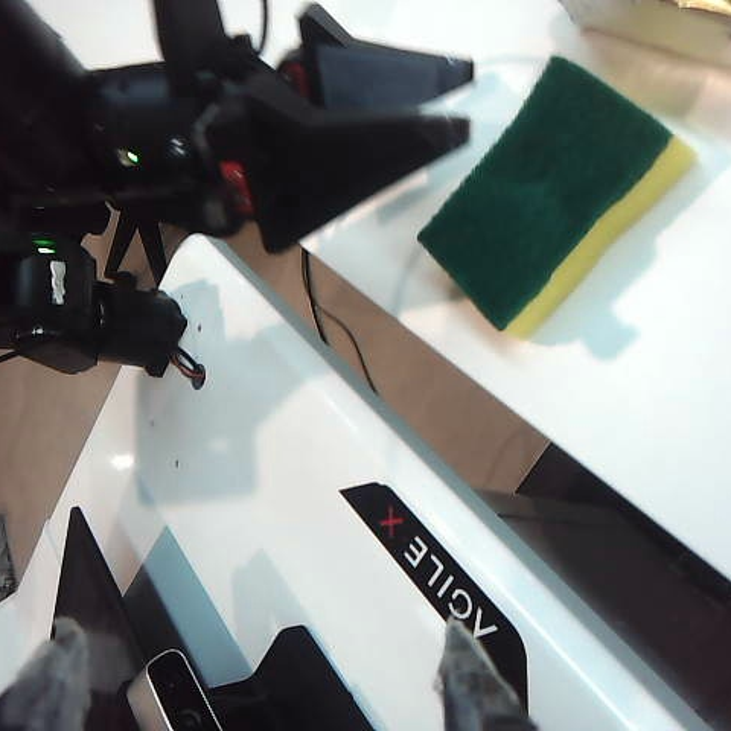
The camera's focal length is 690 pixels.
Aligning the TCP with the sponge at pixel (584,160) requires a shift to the right.
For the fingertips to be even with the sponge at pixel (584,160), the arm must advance 227 millimeters.
